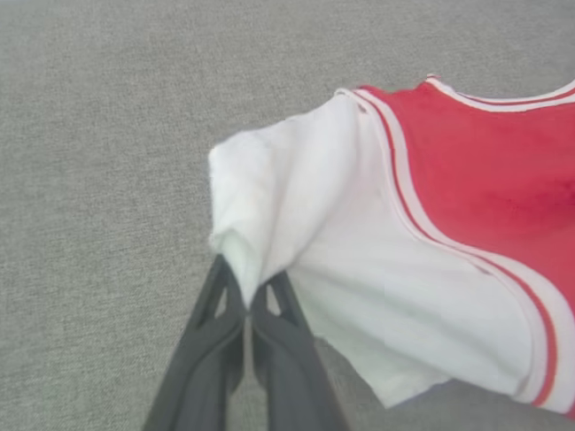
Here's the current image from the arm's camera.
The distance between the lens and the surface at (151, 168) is 22 centimetres.
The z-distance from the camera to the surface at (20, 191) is 21 centimetres.
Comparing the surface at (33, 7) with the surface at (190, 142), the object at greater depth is the surface at (33, 7).
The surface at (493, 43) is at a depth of 31 centimetres.
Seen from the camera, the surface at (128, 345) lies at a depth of 17 centimetres.
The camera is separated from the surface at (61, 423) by 16 centimetres.
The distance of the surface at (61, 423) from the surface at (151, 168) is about 12 centimetres.
